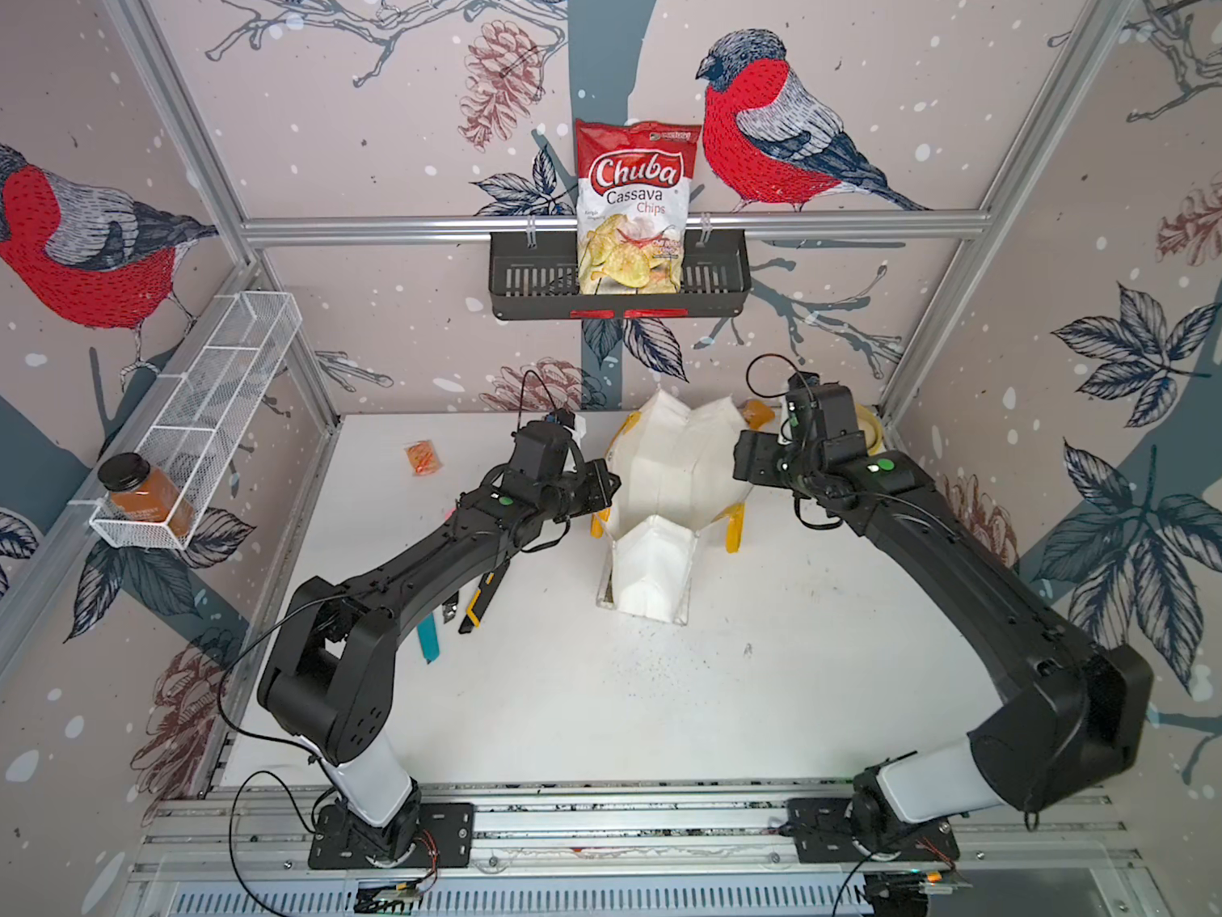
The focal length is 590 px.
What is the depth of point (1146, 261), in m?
0.70
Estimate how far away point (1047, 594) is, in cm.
86.9
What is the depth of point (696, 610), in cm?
94.8
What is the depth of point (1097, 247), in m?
0.77
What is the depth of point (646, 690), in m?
0.87
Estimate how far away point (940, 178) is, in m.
0.91
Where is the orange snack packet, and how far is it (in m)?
(423, 458), 1.134 m
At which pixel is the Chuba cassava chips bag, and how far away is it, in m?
(632, 178), 0.866 m
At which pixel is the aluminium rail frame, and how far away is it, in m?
(646, 855), 0.733 m
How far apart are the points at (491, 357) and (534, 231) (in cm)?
32.2
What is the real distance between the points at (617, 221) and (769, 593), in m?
0.63
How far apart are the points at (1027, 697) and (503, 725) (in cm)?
64.8
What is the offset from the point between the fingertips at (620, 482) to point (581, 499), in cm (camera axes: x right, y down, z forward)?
-5.8, 1.8, -10.6
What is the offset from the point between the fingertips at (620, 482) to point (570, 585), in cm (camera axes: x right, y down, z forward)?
-7.4, 17.4, 10.9
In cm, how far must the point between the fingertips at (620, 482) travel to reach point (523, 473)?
22.6
